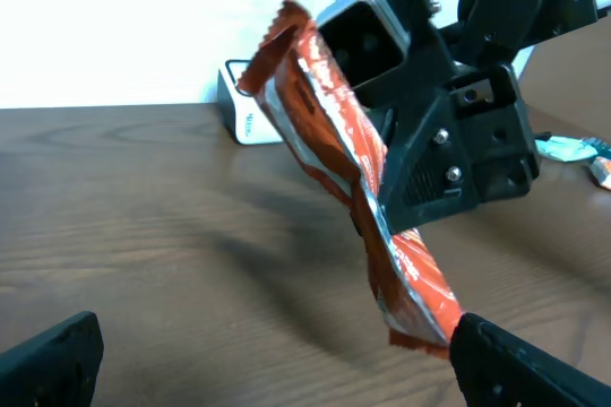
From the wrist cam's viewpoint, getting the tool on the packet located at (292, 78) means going up.
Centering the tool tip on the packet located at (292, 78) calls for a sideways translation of 0.8 centimetres right.
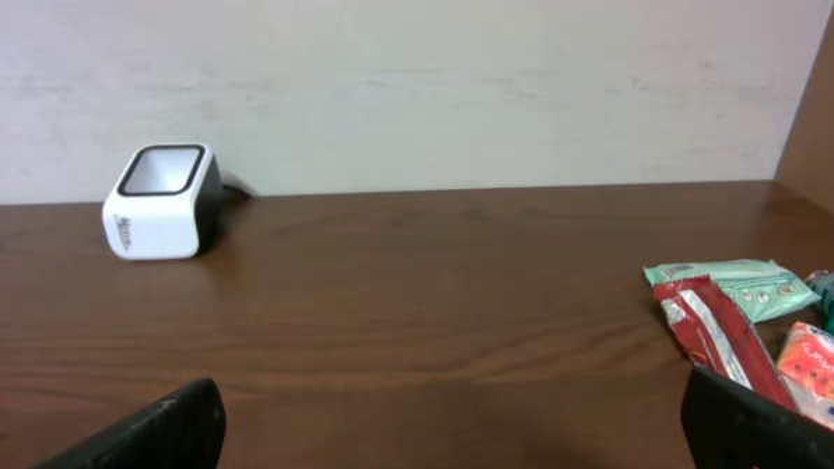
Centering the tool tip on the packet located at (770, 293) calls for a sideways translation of 26.9 centimetres right.
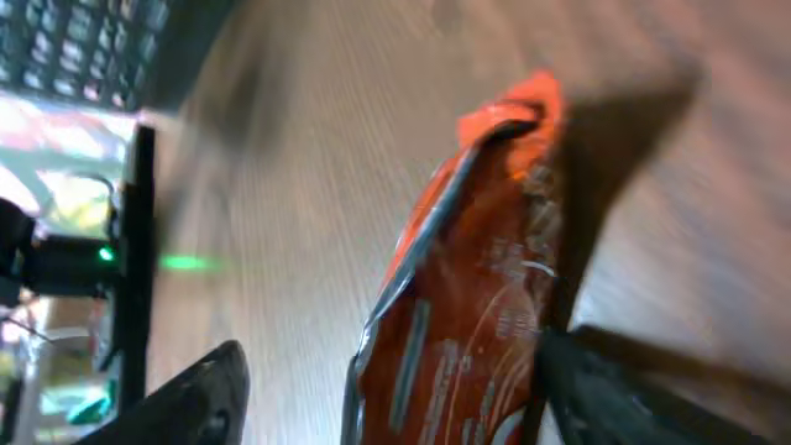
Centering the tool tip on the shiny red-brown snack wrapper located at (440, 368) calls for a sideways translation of 1.0 centimetres right.
